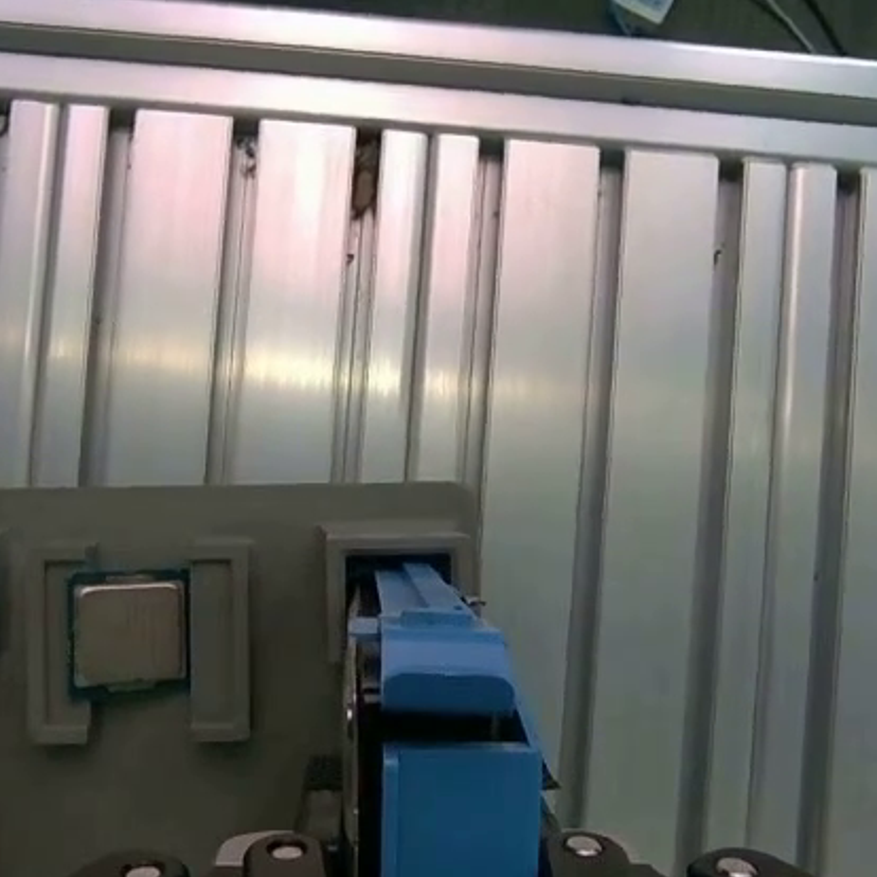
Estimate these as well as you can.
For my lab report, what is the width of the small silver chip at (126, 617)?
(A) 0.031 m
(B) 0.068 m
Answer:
(A) 0.031 m
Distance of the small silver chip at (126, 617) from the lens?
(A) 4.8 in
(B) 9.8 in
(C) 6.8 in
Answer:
(B) 9.8 in
